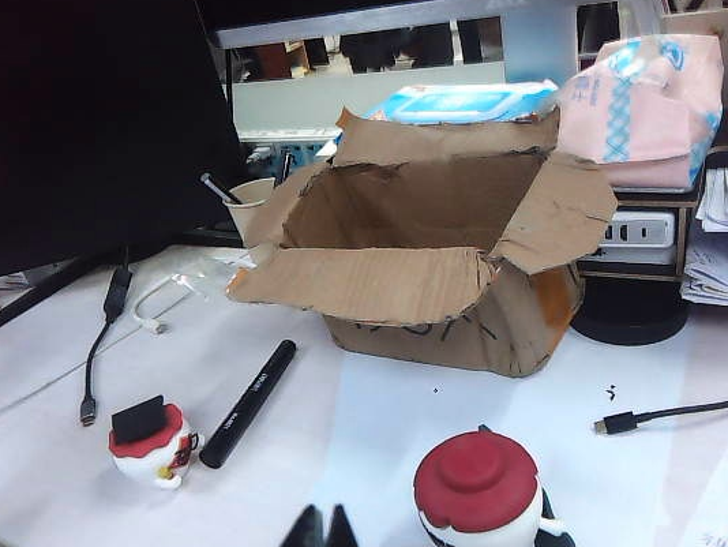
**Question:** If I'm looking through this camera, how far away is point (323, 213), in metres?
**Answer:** 0.538m

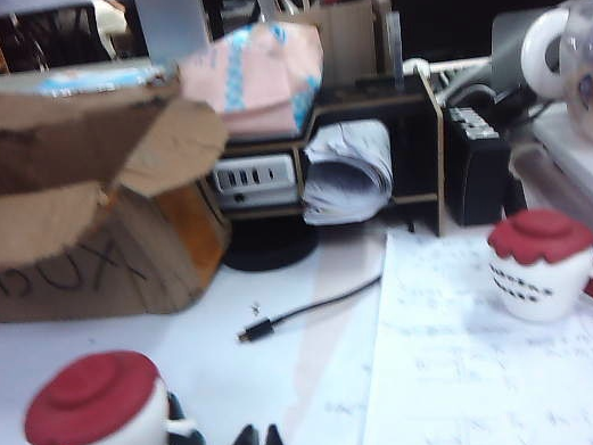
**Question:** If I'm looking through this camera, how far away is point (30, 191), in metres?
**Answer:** 0.485m

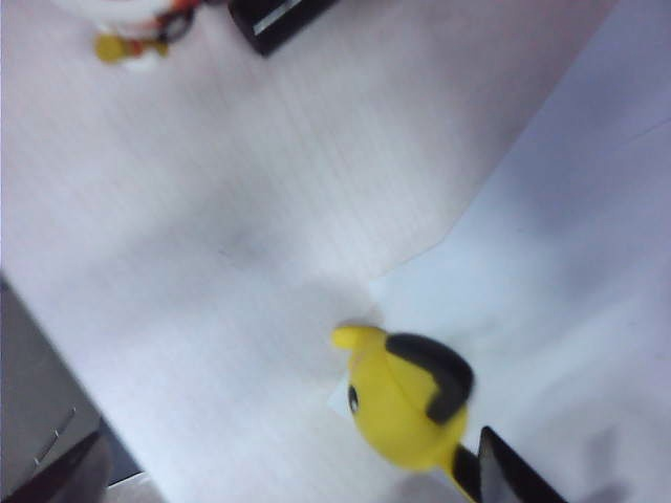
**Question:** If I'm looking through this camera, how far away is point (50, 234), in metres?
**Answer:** 0.144m

